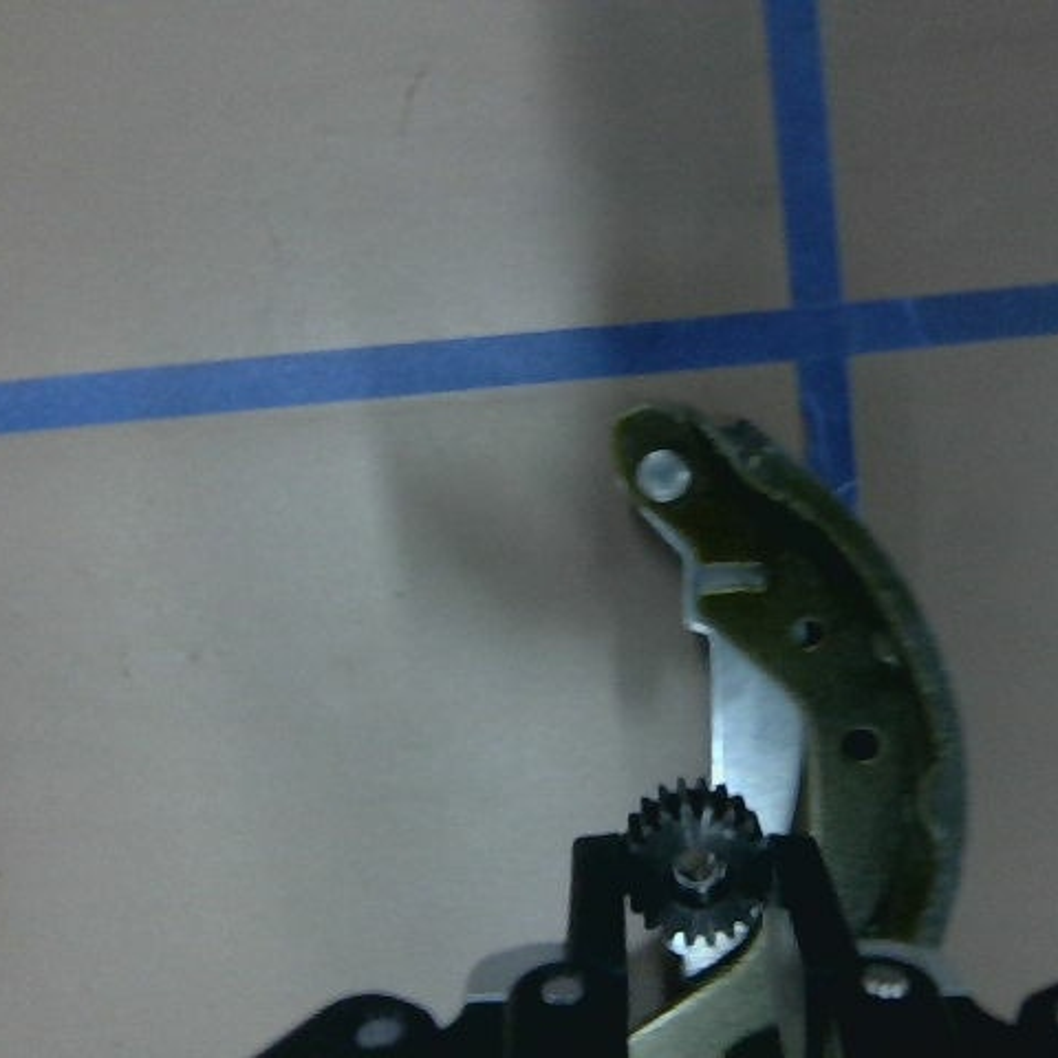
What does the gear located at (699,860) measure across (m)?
About 0.020 m

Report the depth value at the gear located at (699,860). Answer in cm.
About 15.2 cm

